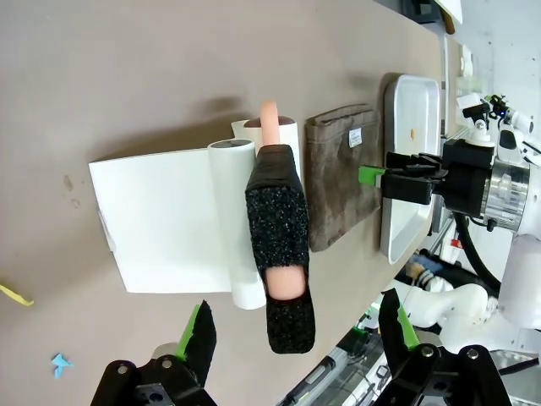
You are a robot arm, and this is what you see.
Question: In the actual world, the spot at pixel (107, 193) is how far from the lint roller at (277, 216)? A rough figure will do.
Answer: 13 centimetres.

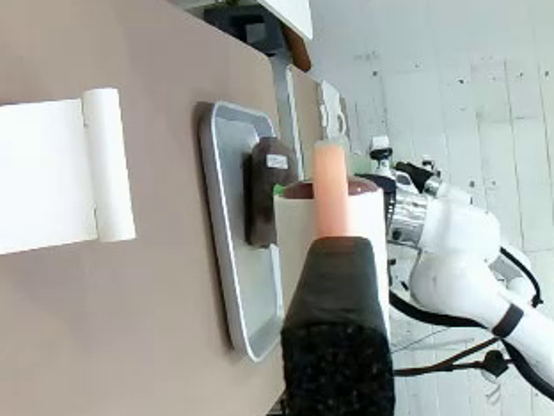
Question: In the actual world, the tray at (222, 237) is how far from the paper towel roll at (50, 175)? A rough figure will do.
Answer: 41 centimetres.

